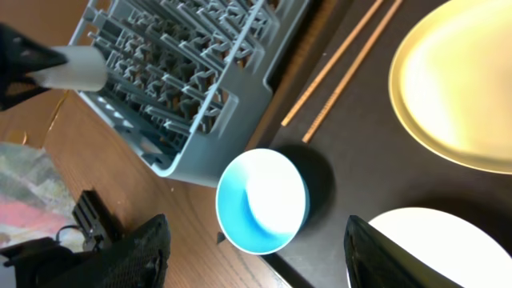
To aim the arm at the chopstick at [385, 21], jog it 16 cm right and 8 cm up.
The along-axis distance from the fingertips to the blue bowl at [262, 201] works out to 21 cm.
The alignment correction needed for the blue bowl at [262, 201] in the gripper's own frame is 1 cm right and 14 cm down.
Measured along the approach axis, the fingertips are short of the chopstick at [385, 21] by 27 cm.
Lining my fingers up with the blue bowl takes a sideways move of 1 cm right.
